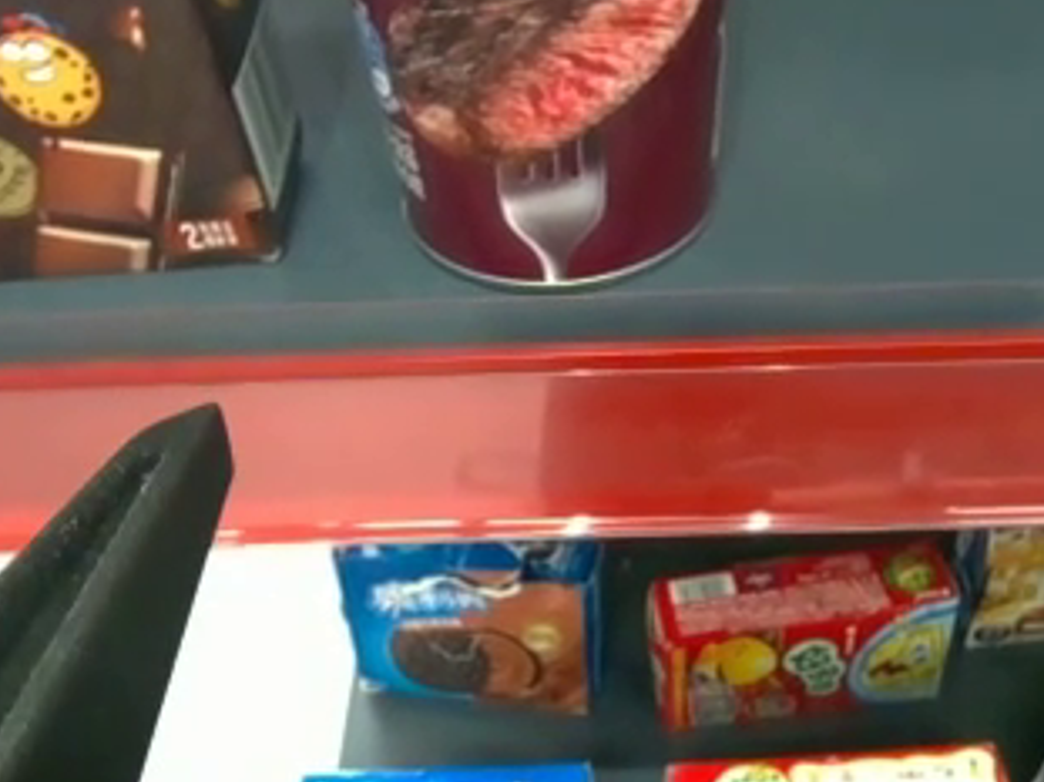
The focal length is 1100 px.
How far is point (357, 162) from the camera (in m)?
0.241
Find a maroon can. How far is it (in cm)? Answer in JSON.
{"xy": [542, 1], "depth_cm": 17.1}
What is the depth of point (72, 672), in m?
0.089
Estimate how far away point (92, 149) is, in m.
0.201
